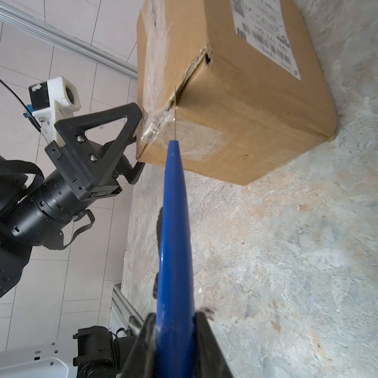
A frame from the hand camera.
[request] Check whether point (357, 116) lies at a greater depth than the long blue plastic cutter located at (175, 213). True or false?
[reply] True.
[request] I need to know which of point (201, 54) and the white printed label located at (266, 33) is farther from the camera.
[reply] The white printed label located at (266, 33).
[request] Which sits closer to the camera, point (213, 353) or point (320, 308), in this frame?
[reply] Point (213, 353).
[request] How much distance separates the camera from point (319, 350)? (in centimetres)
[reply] Approximately 19.4 cm.
